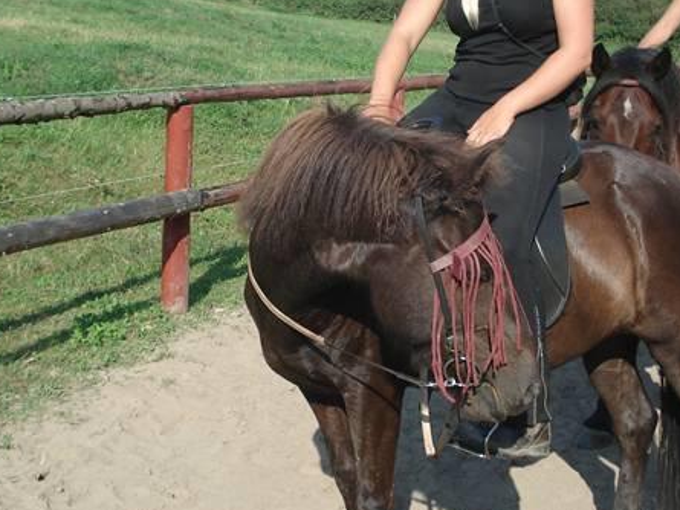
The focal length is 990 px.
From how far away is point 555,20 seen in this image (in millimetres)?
3063

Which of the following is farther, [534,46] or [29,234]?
[29,234]

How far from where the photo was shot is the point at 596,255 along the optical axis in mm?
3449

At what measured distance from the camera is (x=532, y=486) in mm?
4553

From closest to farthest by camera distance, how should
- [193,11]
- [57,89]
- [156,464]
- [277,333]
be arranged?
[277,333], [156,464], [57,89], [193,11]

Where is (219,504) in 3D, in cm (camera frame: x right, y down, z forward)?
(-49, 102, 411)

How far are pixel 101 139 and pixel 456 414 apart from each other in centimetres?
746

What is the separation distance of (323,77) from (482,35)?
14535 mm

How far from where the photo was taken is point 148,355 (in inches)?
224

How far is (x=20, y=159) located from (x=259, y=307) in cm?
608

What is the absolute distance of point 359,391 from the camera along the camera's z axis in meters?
2.99

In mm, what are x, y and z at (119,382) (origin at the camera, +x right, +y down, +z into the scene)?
(-1162, 671, 5256)

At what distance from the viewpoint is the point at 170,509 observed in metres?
4.04

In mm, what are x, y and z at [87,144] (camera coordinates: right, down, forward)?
(-2391, -1051, 9294)

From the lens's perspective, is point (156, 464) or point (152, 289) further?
point (152, 289)

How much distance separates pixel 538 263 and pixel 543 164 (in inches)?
12.4

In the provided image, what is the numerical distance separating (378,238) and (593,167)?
4.55 ft

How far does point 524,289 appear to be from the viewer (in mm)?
2970

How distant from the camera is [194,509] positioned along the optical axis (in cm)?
405

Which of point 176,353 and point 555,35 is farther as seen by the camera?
point 176,353

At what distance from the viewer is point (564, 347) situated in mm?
3464

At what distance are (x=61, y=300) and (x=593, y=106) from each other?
3.51 m

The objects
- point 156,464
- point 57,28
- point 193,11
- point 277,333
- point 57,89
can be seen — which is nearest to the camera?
point 277,333
